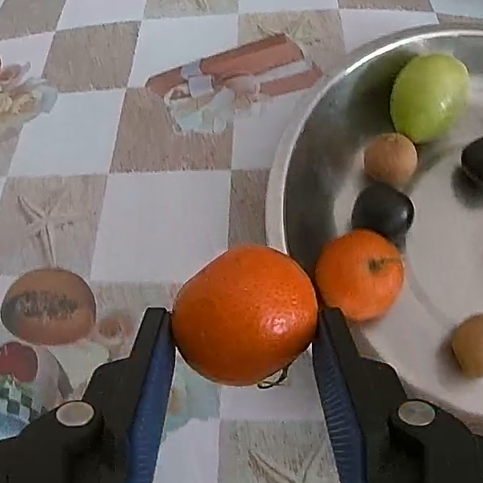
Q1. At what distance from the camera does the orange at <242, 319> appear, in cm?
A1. 10.4

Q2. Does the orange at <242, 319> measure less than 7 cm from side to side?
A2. yes

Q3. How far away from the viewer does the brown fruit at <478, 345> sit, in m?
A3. 0.173

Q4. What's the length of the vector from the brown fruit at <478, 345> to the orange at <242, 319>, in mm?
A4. 121

